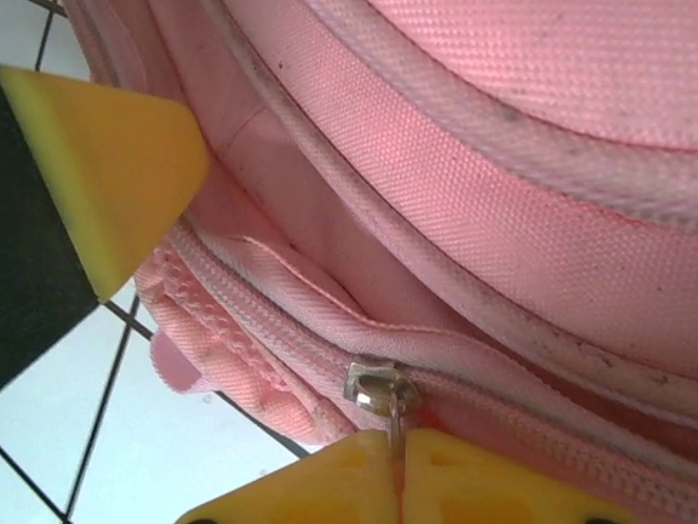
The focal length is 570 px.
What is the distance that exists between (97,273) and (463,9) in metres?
0.06

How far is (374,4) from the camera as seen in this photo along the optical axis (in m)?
0.07

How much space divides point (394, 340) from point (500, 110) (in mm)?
45

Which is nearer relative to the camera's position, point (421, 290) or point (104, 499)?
point (421, 290)

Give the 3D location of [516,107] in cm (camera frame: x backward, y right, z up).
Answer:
(-6.0, 1.8, 1.7)

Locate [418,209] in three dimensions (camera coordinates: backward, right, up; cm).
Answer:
(-8.8, 1.1, 0.8)

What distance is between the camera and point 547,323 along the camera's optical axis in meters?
0.08

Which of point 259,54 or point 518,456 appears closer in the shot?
point 518,456

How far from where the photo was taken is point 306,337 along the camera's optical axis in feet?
0.35

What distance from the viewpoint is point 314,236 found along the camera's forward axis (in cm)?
11.0

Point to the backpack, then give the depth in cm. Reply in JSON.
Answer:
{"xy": [561, 90], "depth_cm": 5.6}

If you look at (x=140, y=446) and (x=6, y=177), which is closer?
(x=6, y=177)

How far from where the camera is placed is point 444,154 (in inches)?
3.17

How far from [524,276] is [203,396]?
0.16m

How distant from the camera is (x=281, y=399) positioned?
0.14 m

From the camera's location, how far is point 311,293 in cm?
10.4

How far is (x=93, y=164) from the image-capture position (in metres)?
0.09

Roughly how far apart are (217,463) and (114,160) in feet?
0.49
